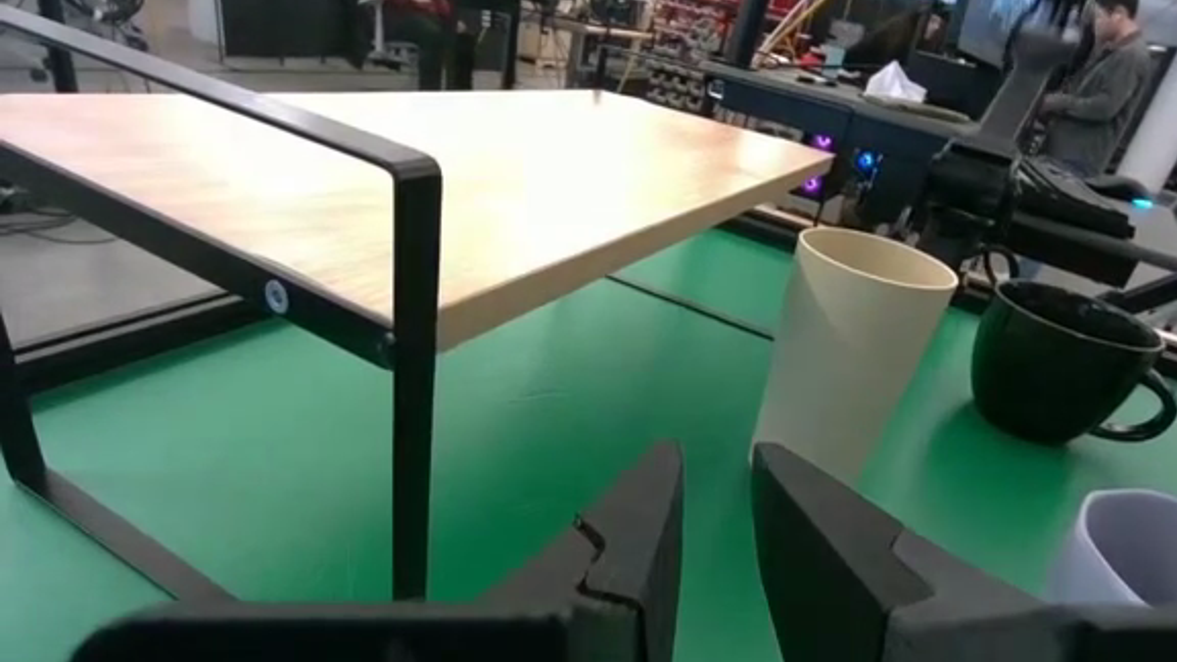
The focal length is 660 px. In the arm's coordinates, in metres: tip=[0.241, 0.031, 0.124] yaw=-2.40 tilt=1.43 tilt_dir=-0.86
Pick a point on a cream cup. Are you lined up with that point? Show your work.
Cream cup: at (859, 368)
Where the gripper would land, going straight down: below the picture
Error right in the picture: about 0.095 m
Error up in the picture: about 0.180 m
Picture right, in the arm's axes = (cos(yaw), sin(yaw)) = (cos(-2.40), sin(-2.40)) = (-0.737, -0.675)
Picture up, in the arm's axes = (-sin(yaw), cos(yaw)) = (0.675, -0.737)
Move = error right * picture right + error up * picture up = 0.095 * (-0.737, -0.675) + 0.180 * (0.675, -0.737) = (0.051, -0.197) m
Target = tip + move = (0.241, 0.031) + (0.051, -0.197) = (0.292, -0.166) m
Distance to move = sqrt(0.051^2 + (-0.197)^2) = 0.203 m
Lined up (within 0.02 m)? 0.203 >= 0.02, so no
